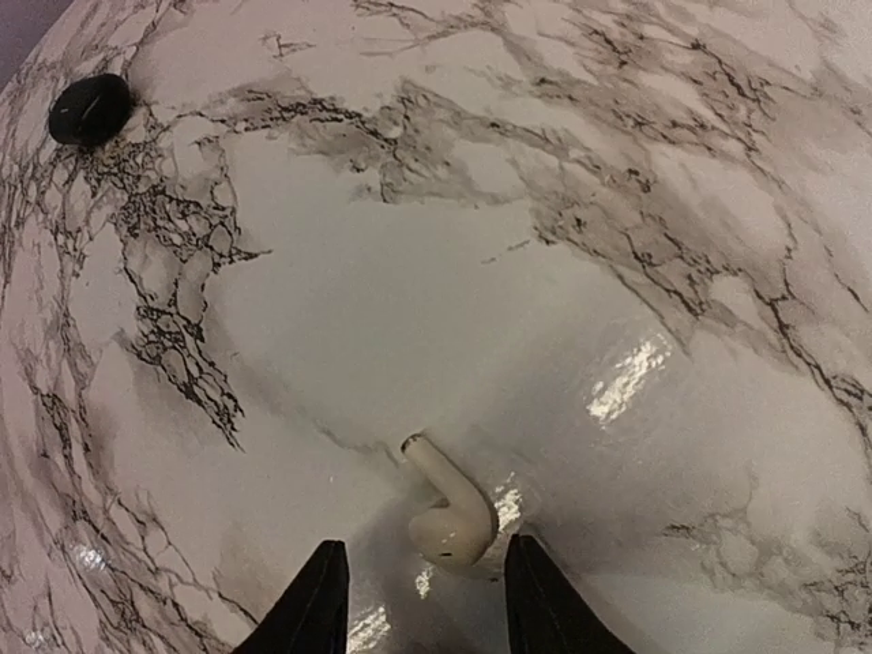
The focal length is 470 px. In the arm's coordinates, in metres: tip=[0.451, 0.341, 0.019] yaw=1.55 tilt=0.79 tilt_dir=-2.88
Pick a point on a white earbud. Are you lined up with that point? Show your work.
White earbud: at (453, 534)
Where the gripper would land if lowered straight down: (434, 557)
Error right in the picture: about 0.005 m
Error up in the picture: about 0.006 m
Picture right, in the arm's axes = (cos(yaw), sin(yaw)) = (cos(1.55), sin(1.55)) = (0.021, 1.000)
Picture up, in the arm's axes = (-sin(yaw), cos(yaw)) = (-1.000, 0.021)
Move = error right * picture right + error up * picture up = 0.005 * (0.021, 1.000) + 0.006 * (-1.000, 0.021) = (-0.006, 0.005) m
New position = tip + move = (0.451, 0.341) + (-0.006, 0.005) = (0.445, 0.346) m
Distance to move = sqrt((-0.006)^2 + 0.005^2) = 0.008 m
Lined up (within 0.02 m)? 0.008 < 0.02, so yes
